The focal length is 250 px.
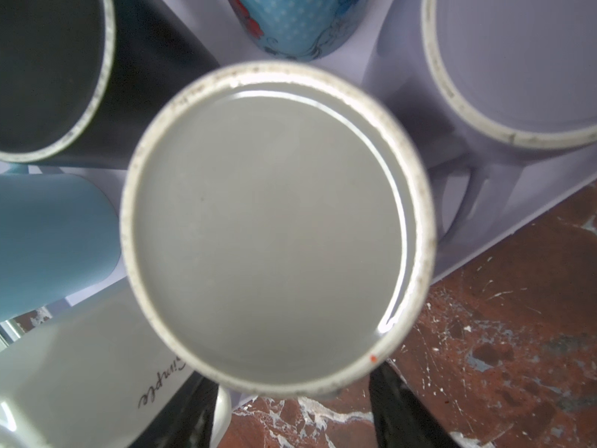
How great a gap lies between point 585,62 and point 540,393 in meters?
0.201

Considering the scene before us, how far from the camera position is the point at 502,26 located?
73 millimetres

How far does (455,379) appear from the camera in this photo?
0.593ft

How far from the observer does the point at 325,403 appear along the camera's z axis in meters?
0.194

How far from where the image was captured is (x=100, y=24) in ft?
0.238

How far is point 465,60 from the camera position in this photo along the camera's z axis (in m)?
0.074

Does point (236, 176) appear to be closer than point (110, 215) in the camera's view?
Yes

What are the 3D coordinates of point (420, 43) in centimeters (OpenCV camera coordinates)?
(3.6, -5.0, 7.7)

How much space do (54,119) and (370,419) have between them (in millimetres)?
244

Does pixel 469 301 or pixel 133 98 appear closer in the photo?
pixel 133 98

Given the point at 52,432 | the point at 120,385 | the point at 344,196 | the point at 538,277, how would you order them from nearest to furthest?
the point at 344,196 < the point at 52,432 < the point at 120,385 < the point at 538,277

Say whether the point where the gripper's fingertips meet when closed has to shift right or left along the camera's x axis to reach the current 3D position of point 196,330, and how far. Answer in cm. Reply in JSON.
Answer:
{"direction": "left", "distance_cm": 2.3}

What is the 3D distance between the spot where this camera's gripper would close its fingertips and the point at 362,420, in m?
0.143

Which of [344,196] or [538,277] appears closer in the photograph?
[344,196]

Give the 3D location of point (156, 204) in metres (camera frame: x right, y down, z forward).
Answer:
(-0.036, -0.005, 0.063)

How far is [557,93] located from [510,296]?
14.0cm

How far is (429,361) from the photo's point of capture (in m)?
0.181

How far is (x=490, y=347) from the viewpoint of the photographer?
0.574 feet

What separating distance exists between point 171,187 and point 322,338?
2.03 inches

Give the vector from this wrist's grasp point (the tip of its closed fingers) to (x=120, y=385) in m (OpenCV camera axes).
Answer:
(-0.071, 0.013, 0.010)

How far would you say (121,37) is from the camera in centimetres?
7.5

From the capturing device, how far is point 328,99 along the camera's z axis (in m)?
0.055

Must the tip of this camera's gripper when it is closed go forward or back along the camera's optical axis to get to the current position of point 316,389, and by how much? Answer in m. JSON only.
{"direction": "back", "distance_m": 0.033}

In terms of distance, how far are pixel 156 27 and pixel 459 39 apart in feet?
0.331

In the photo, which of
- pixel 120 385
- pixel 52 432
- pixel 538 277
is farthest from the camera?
pixel 538 277

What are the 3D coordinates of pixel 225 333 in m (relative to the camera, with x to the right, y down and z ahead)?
(-0.019, 0.027, 0.066)
